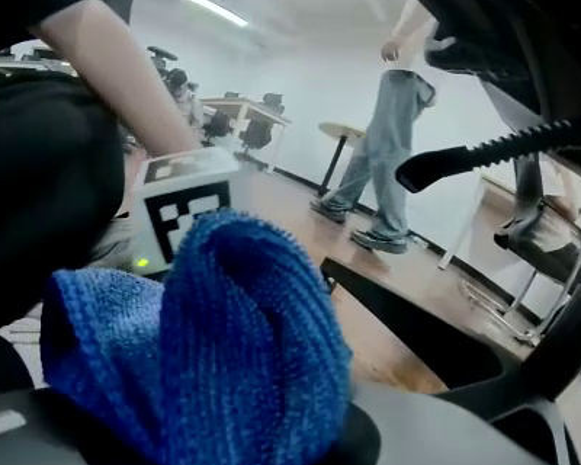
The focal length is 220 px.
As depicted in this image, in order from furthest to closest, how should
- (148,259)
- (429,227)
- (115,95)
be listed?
1. (429,227)
2. (115,95)
3. (148,259)

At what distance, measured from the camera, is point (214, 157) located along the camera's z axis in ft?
0.421

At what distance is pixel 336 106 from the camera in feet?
9.062

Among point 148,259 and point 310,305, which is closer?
point 310,305

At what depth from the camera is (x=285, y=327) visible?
59 mm

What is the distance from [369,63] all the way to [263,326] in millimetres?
3472

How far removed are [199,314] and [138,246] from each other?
8.3 cm

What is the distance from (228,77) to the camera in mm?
3611

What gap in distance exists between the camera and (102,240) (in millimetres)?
167

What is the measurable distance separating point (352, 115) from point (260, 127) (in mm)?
1279

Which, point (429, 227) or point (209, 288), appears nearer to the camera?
point (209, 288)

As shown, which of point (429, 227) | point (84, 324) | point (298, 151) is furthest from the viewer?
point (298, 151)

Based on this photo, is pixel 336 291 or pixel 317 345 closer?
pixel 317 345

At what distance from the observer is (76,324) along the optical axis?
41 mm

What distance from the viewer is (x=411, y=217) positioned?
2371 mm

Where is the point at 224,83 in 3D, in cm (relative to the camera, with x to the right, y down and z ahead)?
(-111.9, -287.9, 363.7)

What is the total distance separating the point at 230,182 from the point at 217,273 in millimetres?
67

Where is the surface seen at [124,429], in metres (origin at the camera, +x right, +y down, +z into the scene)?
(-0.042, 0.055, 0.035)

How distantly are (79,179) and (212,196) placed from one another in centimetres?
13.8

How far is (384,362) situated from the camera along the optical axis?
335mm

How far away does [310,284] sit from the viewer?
0.216ft

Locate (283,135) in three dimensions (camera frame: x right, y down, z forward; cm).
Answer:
(-5.7, -141.4, 312.3)

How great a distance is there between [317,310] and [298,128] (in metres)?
3.305
